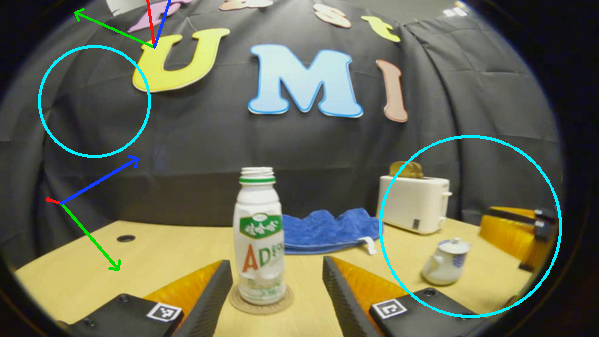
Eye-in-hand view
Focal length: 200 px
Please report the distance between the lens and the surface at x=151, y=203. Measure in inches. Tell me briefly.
Depth: 17.6 inches.
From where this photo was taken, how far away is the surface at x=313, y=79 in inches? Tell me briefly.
It's about 21.0 inches away.
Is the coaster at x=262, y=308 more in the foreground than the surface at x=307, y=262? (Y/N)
Y
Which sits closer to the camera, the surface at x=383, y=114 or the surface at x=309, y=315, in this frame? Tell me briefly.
The surface at x=309, y=315 is nearer the lens.
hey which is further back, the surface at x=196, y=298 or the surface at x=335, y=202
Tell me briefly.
The surface at x=335, y=202 is the farther one.
